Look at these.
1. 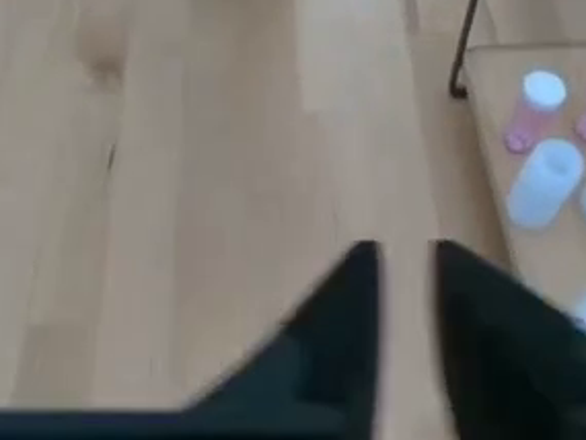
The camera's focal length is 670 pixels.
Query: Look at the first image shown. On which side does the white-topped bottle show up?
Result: Right.
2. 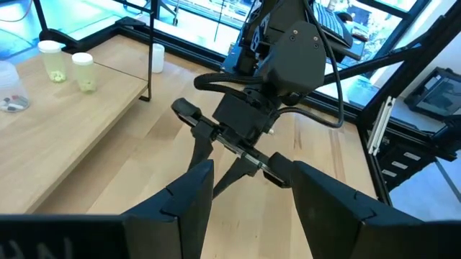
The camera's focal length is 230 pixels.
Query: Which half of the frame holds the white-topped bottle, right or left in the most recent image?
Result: Left.
